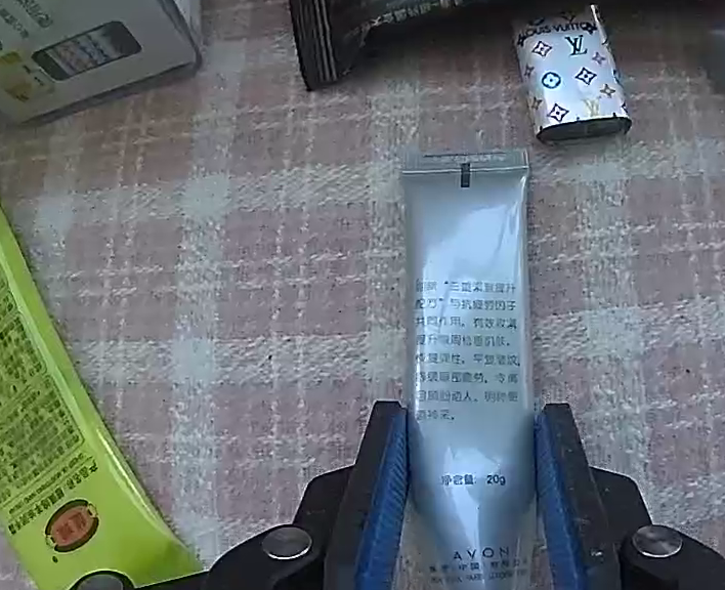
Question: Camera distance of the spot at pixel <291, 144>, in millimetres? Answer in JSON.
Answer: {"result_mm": 147}

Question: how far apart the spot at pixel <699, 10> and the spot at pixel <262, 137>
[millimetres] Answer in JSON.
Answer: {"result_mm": 122}

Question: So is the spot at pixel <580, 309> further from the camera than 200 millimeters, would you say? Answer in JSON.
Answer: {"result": false}

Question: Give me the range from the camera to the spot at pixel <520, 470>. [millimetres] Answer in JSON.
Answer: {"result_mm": 113}

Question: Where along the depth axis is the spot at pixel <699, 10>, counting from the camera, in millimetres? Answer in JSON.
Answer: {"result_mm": 140}

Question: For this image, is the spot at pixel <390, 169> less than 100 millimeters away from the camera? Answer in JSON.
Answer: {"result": false}

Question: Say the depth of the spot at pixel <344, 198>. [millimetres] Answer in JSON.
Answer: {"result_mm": 142}

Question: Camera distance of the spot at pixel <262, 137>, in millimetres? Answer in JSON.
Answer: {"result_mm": 149}

